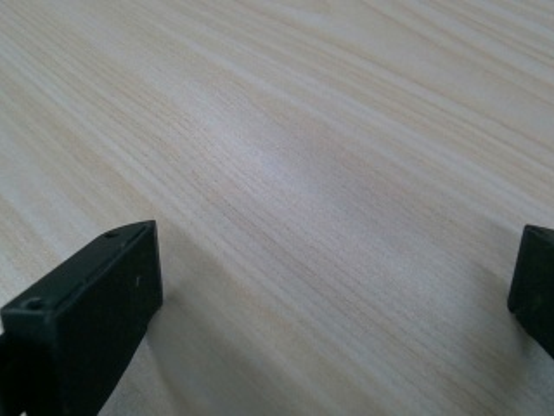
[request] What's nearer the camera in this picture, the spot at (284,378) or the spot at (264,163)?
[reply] Going with the spot at (284,378).
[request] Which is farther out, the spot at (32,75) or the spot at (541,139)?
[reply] I think the spot at (32,75).
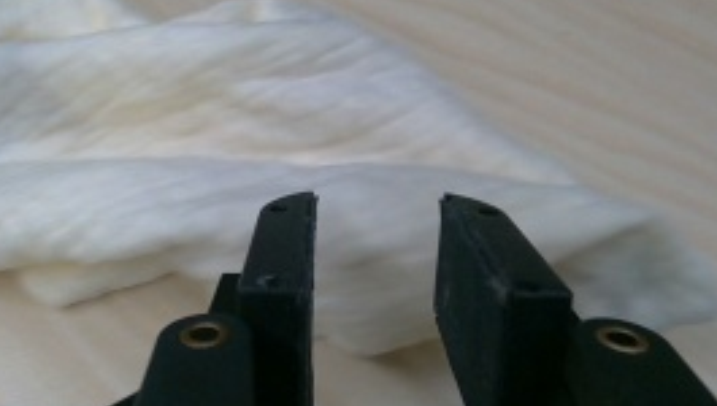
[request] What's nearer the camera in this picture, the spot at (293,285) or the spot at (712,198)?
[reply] Going with the spot at (293,285).
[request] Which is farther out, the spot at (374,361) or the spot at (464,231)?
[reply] I think the spot at (374,361).
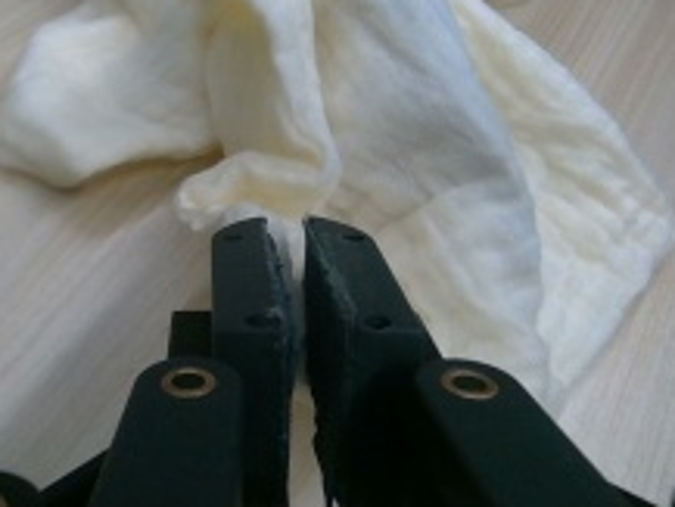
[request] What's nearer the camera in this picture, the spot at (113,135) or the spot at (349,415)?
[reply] Going with the spot at (349,415).
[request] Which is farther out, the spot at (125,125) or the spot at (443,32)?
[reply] I think the spot at (125,125).
